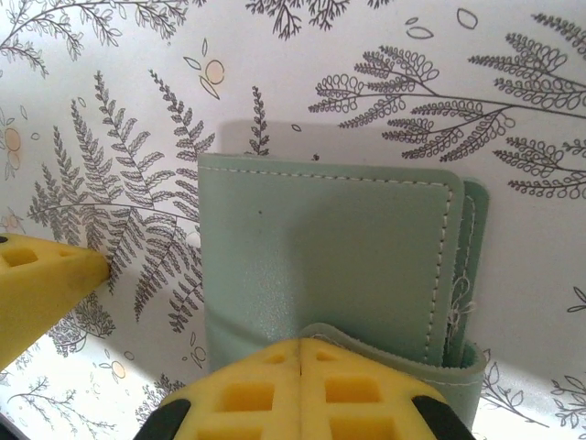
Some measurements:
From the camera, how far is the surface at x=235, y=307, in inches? 4.2
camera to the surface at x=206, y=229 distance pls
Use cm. 10.8
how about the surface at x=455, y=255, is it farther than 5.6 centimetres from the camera Yes.
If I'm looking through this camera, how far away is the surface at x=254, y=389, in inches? 2.8
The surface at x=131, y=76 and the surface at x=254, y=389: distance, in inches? 4.5
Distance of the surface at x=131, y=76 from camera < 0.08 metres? No.
